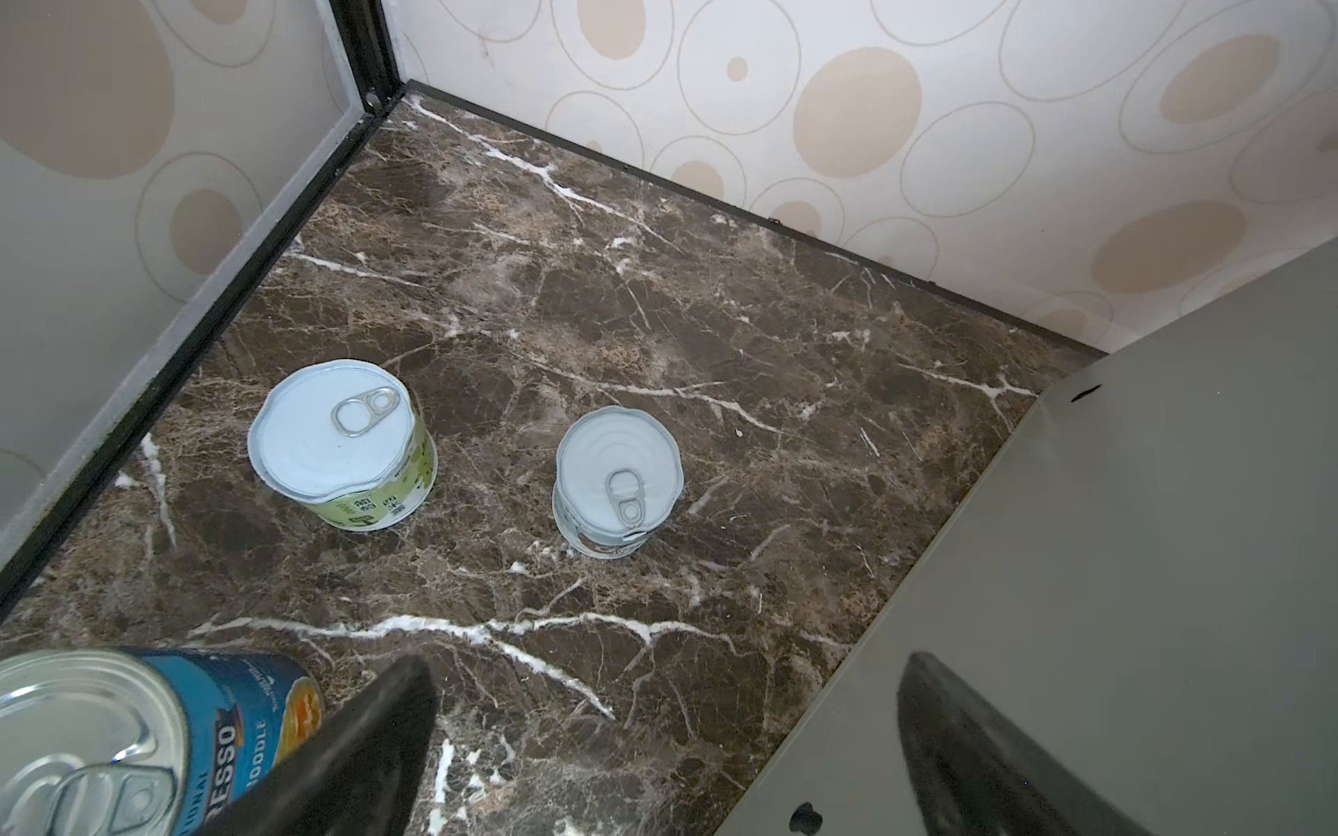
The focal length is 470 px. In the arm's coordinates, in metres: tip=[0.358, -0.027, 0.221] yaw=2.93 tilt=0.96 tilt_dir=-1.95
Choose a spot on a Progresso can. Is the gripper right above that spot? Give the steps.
Progresso can: pixel (141, 736)
Where the gripper would land: (573, 681)
Error right in the picture ≈ -0.143 m
Error up in the picture ≈ -0.012 m
Picture right, in the arm's axes = (cos(yaw), sin(yaw)) = (cos(2.93), sin(2.93)) = (-0.978, 0.210)
Picture up, in the arm's axes = (-sin(yaw), cos(yaw)) = (-0.210, -0.978)
Move = error right × picture right + error up × picture up = -0.143 × (-0.978, 0.210) + (-0.012) × (-0.210, -0.978) = (0.142, -0.018) m
New position = tip + move = (0.358, -0.027) + (0.142, -0.018) = (0.500, -0.045) m
Distance to move = √(0.142² + (-0.018)²) = 0.143 m
Lined up (within 0.02 m)? 0.143 ≥ 0.02, so no
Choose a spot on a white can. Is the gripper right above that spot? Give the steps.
White can: pixel (341, 448)
Where the gripper would land: (573, 681)
Error right in the picture ≈ -0.131 m
Error up in the picture ≈ 0.101 m
Picture right, in the arm's axes = (cos(yaw), sin(yaw)) = (cos(2.93), sin(2.93)) = (-0.978, 0.210)
Picture up, in the arm's axes = (-sin(yaw), cos(yaw)) = (-0.210, -0.978)
Move = error right × picture right + error up × picture up = -0.131 × (-0.978, 0.210) + 0.101 × (-0.210, -0.978) = (0.107, -0.126) m
New position = tip + move = (0.358, -0.027) + (0.107, -0.126) = (0.465, -0.153) m
Distance to move = √(0.107² + (-0.126)²) = 0.165 m
Lined up (within 0.02 m)? 0.165 ≥ 0.02, so no
